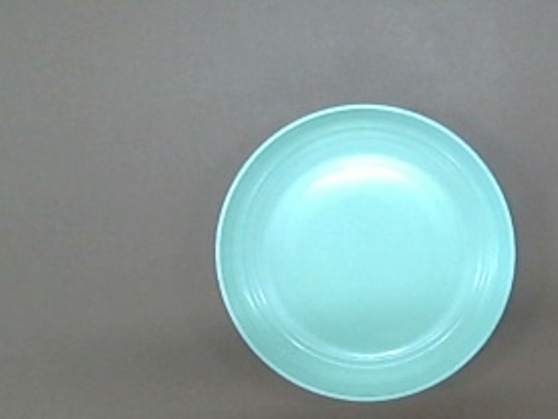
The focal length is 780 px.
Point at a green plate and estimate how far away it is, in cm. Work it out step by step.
Pixel: (367, 254)
Edge pixels: (216, 252), (514, 252)
Size in pixels = 514 - 216 = 298 px
True size: about 19.7 cm
Depth = focal length * true size / size in pixels = 780 * 19.7 / 298 = 51.6 cm
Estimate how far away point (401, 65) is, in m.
0.524
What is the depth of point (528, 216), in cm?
54.0
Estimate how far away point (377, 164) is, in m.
0.523
